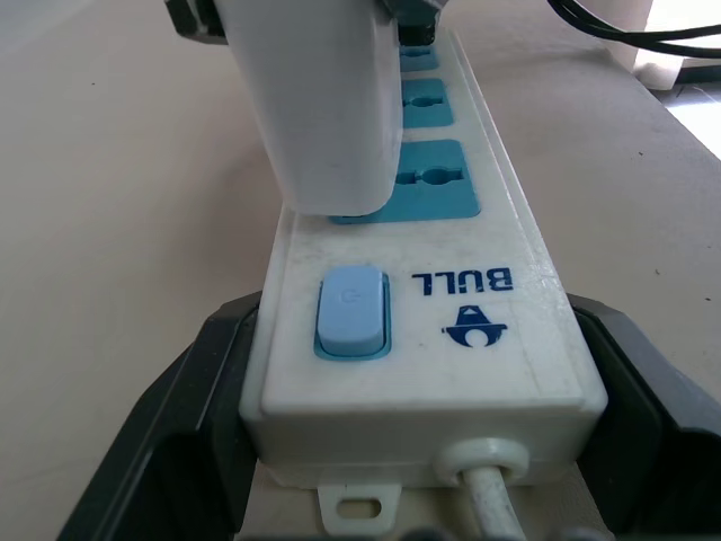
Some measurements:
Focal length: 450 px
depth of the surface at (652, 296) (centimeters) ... 11.4
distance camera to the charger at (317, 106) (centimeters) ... 6.5
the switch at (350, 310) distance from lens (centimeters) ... 7.2
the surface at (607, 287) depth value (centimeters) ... 11.6
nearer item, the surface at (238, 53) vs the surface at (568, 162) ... surface at (238, 53)
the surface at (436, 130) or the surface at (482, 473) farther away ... surface at (436, 130)
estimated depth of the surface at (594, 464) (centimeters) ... 7.0
